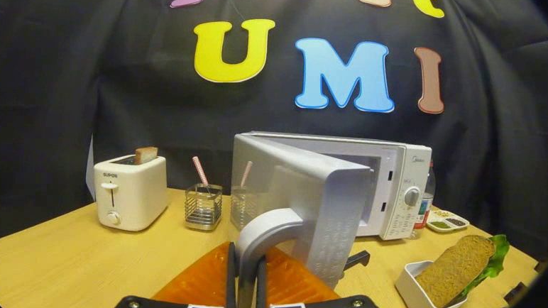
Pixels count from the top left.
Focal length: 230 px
Could you estimate how far the microwave at column 395, row 187 is from the camera, in centimetres?
=> 42.4
Tell me the distance from the camera to pixel column 284, row 23. Use centimetres.
=> 73.8
Is pixel column 91, row 94 nearer the camera than pixel column 409, row 163, or is it the reverse?
=> pixel column 409, row 163
From the camera, how far is the toaster at column 131, row 191, in centimetres?
=> 41.1
Give me the range from the camera to pixel column 400, row 86. Use centimetres.
=> 70.8
Does the gap between the lens and pixel column 392, row 6 exceed 160cm?
=> No.
